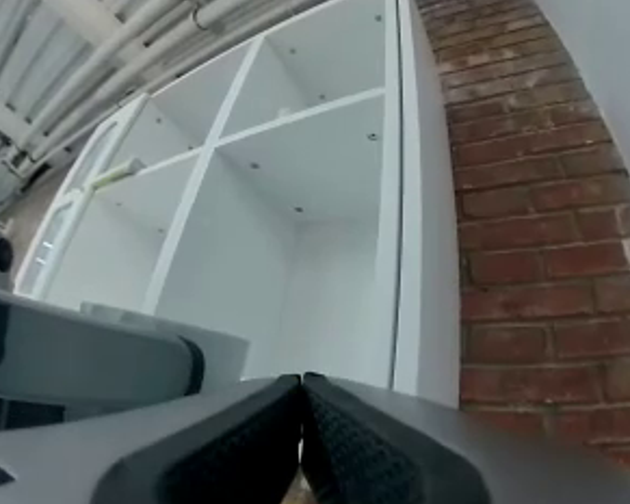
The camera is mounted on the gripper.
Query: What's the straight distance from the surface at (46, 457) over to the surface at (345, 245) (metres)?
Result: Just about 0.494 m.
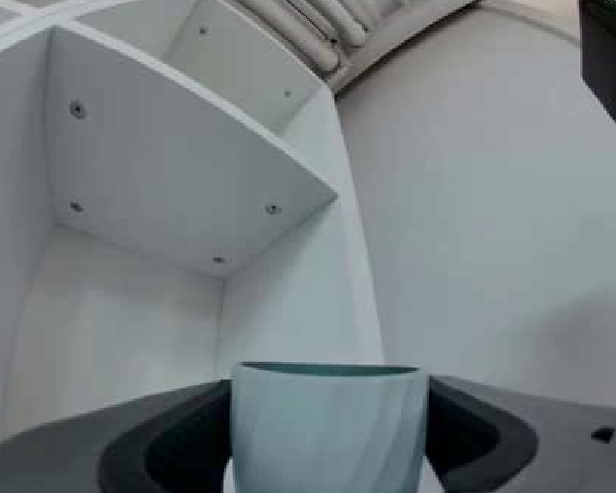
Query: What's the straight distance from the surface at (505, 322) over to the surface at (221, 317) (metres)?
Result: Just about 0.463 m.
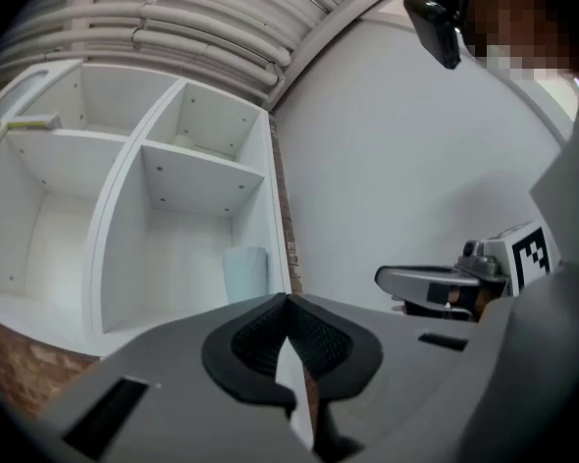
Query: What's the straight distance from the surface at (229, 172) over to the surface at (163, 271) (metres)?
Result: Just about 0.296 m.
